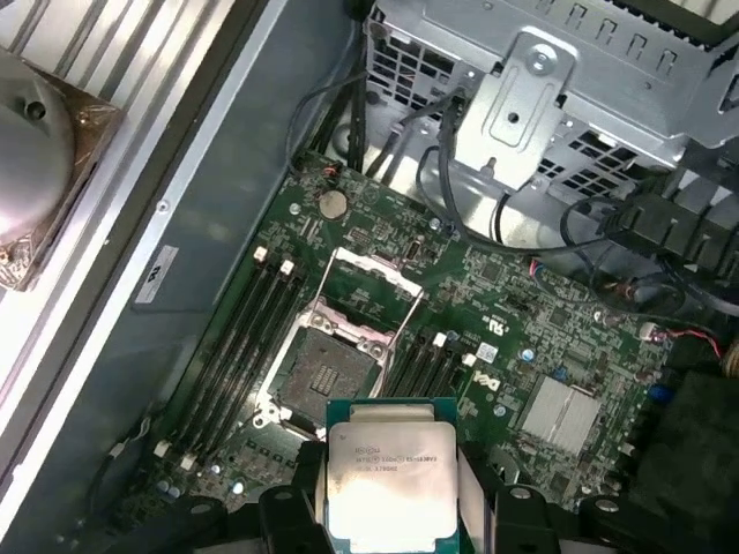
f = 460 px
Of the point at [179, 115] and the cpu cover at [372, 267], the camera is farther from the cpu cover at [372, 267].
